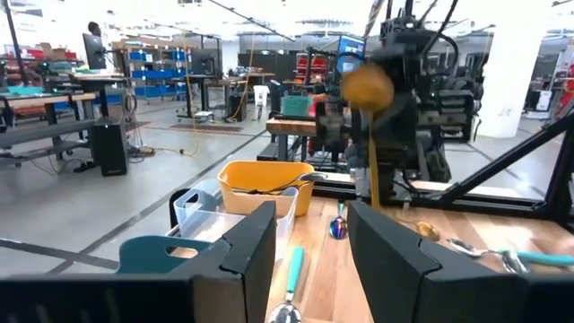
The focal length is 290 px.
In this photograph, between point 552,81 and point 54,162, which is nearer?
point 54,162

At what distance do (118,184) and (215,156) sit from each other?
1.255 meters

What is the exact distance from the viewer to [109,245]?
1.975 metres

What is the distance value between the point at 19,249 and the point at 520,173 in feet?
15.295

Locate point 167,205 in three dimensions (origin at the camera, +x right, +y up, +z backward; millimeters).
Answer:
(-1079, -373, -2569)

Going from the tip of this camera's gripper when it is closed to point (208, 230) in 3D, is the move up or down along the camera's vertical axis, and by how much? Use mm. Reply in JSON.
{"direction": "down", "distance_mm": 91}

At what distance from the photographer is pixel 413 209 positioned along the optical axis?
665 mm

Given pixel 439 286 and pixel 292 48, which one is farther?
pixel 292 48

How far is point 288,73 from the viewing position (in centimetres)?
563.3

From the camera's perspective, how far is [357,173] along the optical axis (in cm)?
78.2

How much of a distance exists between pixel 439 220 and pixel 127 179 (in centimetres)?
324.7

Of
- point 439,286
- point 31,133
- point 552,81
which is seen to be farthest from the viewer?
point 552,81

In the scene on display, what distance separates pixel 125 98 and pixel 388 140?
5.421 metres

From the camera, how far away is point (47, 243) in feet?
6.445

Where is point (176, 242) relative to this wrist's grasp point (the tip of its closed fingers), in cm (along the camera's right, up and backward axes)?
(-16.1, -8.7, -27.8)

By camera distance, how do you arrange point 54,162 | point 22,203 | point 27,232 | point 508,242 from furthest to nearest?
point 54,162, point 22,203, point 27,232, point 508,242

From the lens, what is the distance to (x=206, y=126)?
5614mm

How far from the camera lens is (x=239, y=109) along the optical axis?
5989 mm

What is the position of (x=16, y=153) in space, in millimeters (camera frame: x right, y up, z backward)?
(-3037, 111, -3204)

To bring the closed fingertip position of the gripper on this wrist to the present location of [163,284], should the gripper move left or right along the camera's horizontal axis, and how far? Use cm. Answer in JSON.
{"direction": "left", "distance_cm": 2.5}

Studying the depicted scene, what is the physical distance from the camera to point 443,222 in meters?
0.604

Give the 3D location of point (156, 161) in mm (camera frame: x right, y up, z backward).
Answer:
(-1708, 36, -3734)

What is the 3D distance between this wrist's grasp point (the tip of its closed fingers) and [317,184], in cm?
65.4

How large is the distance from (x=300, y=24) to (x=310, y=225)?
5294 mm

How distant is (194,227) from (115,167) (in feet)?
10.810

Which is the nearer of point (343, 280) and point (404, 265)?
point (404, 265)

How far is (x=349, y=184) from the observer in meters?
0.752
